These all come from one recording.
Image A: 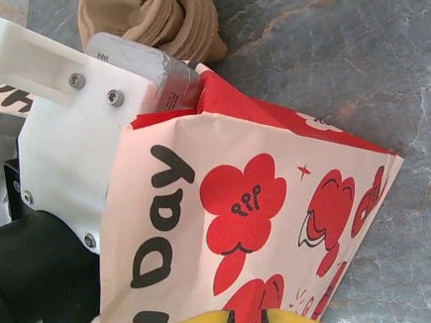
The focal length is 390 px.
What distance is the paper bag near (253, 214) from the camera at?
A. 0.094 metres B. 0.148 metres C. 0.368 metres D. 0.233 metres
B. 0.148 metres

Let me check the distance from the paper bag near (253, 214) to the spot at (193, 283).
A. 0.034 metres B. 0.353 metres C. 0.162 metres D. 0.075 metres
A. 0.034 metres

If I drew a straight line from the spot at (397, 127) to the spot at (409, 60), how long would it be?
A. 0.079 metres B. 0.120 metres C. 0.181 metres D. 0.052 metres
D. 0.052 metres

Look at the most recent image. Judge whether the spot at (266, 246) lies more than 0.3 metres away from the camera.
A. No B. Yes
A. No

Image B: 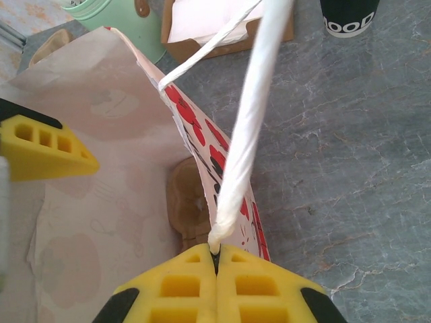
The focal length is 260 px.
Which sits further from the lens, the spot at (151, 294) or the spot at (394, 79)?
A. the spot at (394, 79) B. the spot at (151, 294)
A. the spot at (394, 79)

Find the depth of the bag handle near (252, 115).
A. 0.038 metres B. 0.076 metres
B. 0.076 metres

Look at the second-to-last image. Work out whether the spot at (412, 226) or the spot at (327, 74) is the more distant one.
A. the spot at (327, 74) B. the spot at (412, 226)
A. the spot at (327, 74)

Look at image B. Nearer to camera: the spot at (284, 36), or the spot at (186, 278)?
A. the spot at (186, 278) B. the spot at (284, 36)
A. the spot at (186, 278)

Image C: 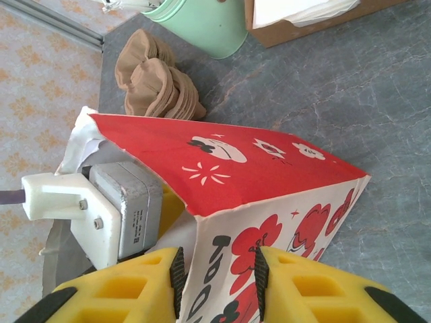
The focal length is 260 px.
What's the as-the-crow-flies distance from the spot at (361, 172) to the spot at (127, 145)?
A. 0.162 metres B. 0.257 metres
B. 0.257 metres

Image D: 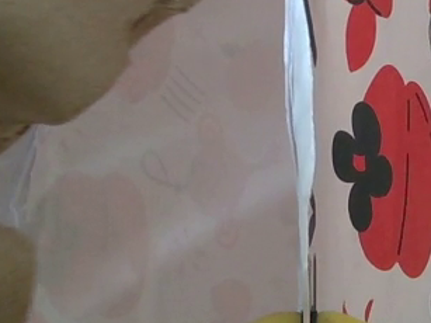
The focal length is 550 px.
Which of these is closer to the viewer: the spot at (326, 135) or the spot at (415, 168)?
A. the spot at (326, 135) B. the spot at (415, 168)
A. the spot at (326, 135)

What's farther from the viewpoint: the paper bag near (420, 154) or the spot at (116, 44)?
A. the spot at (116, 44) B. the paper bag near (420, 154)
B. the paper bag near (420, 154)

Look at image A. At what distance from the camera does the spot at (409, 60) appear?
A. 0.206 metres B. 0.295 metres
B. 0.295 metres

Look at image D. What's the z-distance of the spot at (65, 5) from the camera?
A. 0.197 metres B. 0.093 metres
B. 0.093 metres

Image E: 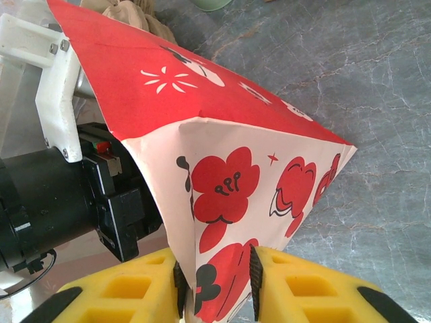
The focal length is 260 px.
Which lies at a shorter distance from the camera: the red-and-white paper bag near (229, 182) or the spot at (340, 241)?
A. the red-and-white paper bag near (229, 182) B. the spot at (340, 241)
A. the red-and-white paper bag near (229, 182)

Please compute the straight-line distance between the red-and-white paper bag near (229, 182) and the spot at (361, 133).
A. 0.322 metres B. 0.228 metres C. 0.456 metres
B. 0.228 metres

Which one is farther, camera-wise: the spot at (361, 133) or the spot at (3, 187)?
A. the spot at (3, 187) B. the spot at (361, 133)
B. the spot at (361, 133)

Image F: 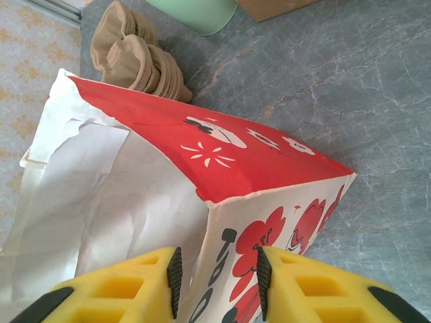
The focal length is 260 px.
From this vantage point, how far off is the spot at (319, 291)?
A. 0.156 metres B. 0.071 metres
B. 0.071 metres

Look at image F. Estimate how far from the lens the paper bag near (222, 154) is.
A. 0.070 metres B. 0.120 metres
B. 0.120 metres

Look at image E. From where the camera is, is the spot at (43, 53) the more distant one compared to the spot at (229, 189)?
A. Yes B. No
A. Yes

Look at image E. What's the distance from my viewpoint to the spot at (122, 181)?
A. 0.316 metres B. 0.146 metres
B. 0.146 metres

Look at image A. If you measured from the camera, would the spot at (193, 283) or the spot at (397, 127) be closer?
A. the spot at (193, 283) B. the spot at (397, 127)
A. the spot at (193, 283)

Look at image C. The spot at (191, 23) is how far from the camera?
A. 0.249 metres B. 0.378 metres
B. 0.378 metres

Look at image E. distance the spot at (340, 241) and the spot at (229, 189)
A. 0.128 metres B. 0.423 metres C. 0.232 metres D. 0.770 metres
C. 0.232 metres

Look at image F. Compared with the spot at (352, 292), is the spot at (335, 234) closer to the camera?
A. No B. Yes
A. No

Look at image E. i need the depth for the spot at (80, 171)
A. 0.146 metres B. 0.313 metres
A. 0.146 metres

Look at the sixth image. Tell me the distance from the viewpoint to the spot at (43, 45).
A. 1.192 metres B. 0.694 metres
B. 0.694 metres

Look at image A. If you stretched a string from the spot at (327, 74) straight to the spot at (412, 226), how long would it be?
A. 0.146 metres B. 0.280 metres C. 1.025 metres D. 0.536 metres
A. 0.146 metres

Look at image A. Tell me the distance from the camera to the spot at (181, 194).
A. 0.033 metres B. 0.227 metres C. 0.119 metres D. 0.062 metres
C. 0.119 metres

